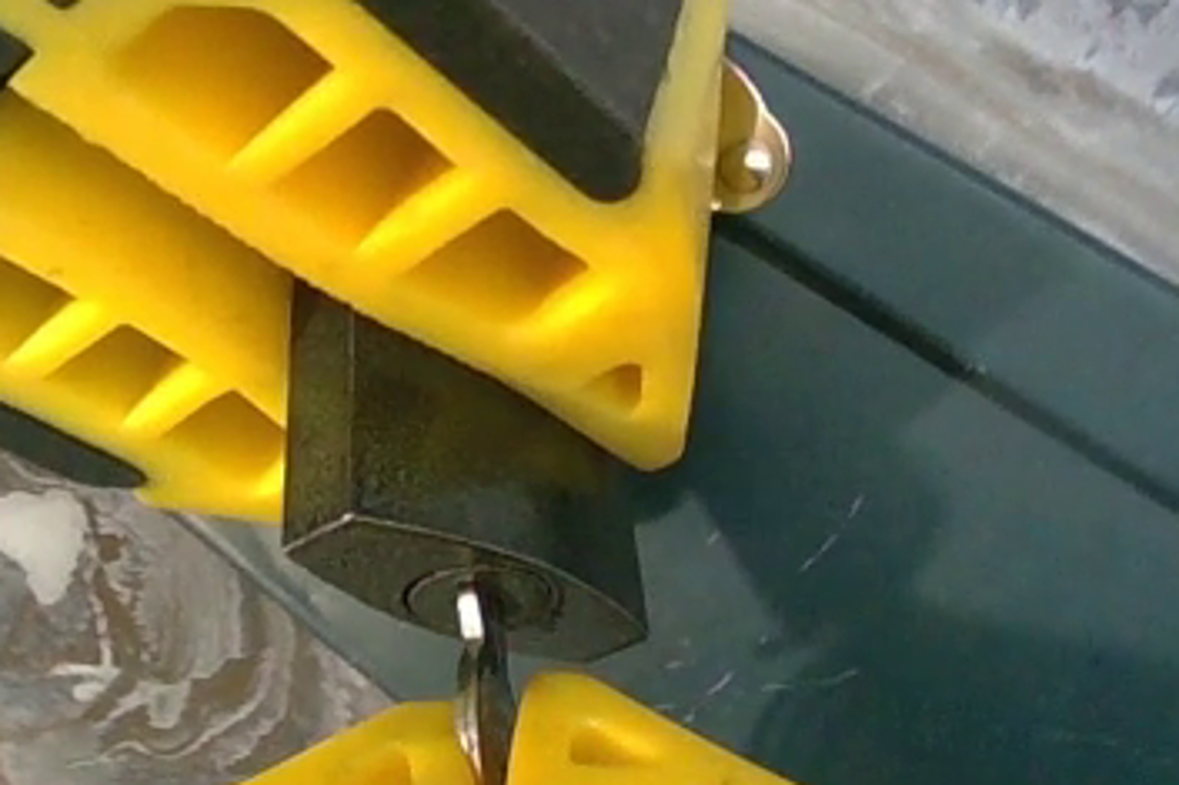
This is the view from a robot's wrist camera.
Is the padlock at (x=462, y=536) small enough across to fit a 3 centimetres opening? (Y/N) Y
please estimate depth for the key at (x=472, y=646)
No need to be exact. 9 centimetres
